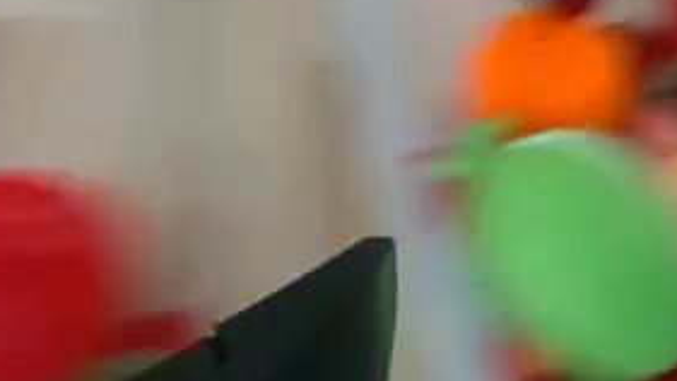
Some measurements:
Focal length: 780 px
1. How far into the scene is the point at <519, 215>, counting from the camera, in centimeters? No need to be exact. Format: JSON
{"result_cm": 19}
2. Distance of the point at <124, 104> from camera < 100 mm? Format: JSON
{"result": false}
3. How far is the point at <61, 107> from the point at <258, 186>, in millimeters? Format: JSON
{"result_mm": 67}
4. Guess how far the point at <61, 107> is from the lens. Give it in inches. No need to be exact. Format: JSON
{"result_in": 10}
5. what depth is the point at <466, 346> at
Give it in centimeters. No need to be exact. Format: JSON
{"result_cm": 23}
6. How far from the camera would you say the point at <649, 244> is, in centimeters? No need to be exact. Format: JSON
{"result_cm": 18}
